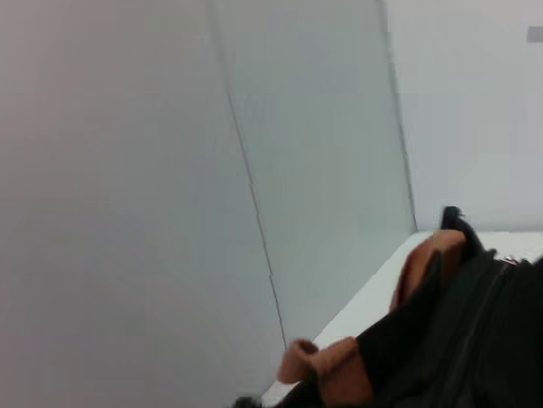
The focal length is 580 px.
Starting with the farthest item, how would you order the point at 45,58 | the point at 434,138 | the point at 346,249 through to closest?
the point at 434,138 → the point at 346,249 → the point at 45,58

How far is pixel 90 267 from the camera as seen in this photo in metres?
0.397

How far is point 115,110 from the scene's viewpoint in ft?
1.355

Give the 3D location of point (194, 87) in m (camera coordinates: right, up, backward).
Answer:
(-0.065, 0.098, -0.484)

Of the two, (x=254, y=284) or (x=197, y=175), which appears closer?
(x=197, y=175)

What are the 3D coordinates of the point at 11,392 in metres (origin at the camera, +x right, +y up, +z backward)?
(-0.158, -0.115, -0.353)

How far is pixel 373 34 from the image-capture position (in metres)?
0.788

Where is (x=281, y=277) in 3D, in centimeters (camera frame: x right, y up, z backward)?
(1.1, -7.6, -59.4)

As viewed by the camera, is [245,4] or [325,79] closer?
[245,4]

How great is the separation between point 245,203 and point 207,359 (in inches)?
5.69

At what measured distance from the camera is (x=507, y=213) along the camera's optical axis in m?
0.823

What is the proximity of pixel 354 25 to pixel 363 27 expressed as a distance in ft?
0.085

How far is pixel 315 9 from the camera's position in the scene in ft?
2.158

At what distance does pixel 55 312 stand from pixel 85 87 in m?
0.151

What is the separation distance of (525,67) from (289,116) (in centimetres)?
35.9

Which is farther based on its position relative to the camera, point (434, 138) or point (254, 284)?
point (434, 138)

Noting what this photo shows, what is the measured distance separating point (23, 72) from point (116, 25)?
88mm

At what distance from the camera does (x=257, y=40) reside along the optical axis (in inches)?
22.10

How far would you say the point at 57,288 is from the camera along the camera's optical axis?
37.6cm

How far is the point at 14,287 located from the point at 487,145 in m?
0.661

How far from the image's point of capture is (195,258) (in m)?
0.485

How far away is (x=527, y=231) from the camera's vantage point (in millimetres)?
826

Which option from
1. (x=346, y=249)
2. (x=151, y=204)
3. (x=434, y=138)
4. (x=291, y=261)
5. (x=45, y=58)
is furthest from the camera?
(x=434, y=138)
